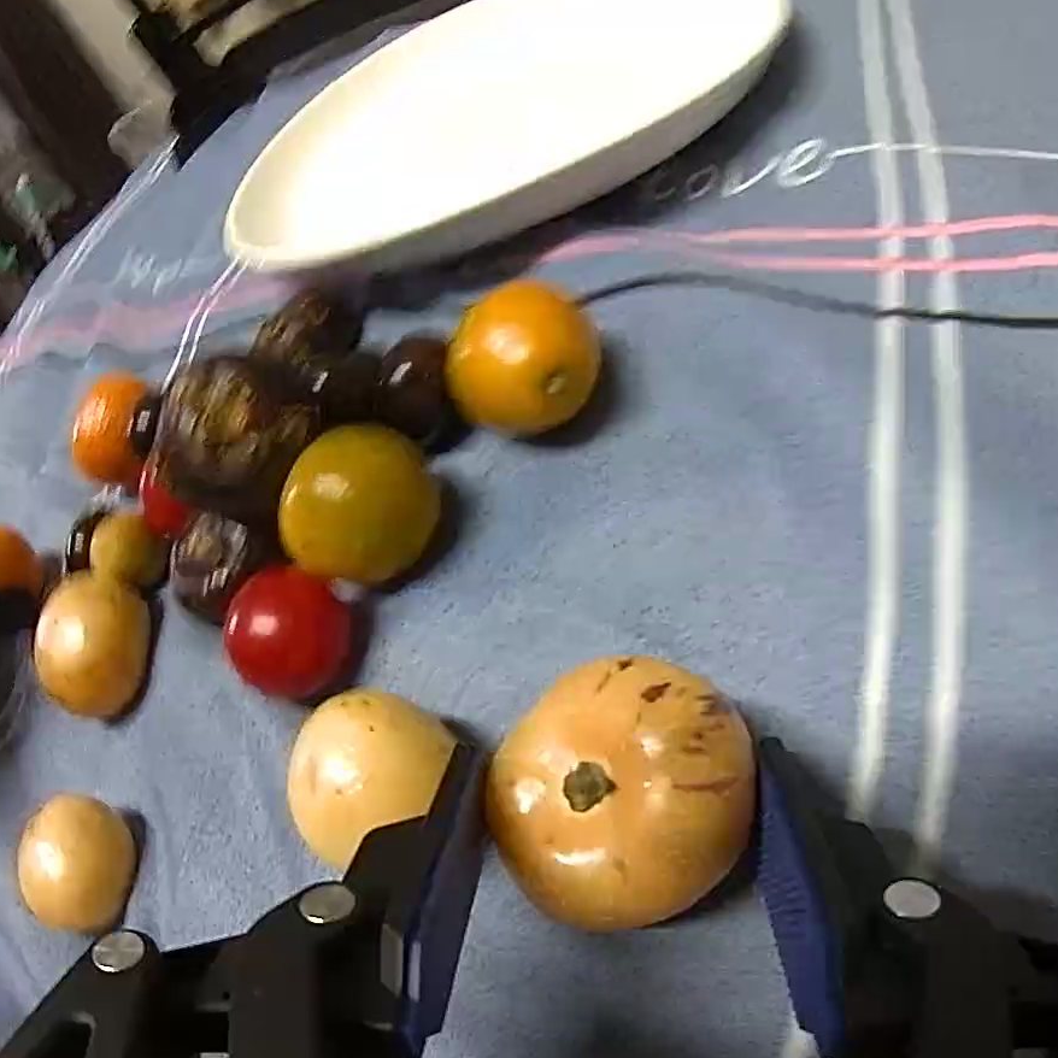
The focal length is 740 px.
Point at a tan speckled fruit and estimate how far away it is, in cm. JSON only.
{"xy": [619, 787], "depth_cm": 10.3}
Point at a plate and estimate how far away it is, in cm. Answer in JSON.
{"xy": [511, 101], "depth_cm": 28.9}
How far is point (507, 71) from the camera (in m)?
0.309
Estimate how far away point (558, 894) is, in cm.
10.4
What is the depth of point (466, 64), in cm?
32.4
